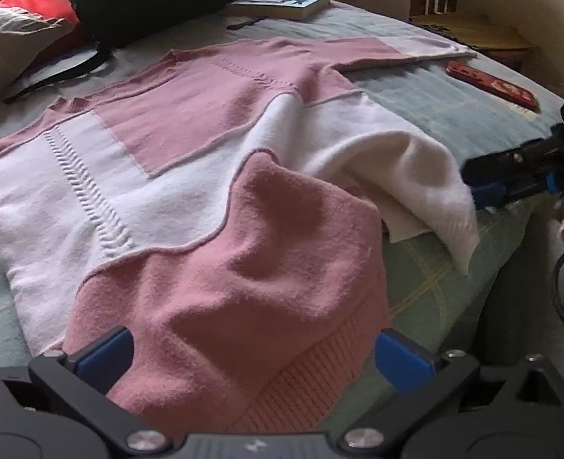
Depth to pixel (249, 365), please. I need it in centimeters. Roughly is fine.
~18 cm
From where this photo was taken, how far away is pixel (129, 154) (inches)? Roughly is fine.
~13 in
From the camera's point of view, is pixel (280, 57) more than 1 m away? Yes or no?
No
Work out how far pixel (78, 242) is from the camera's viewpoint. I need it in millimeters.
~247 mm
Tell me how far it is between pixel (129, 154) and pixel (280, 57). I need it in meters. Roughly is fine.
~0.27 m
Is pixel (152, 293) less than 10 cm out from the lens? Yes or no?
No
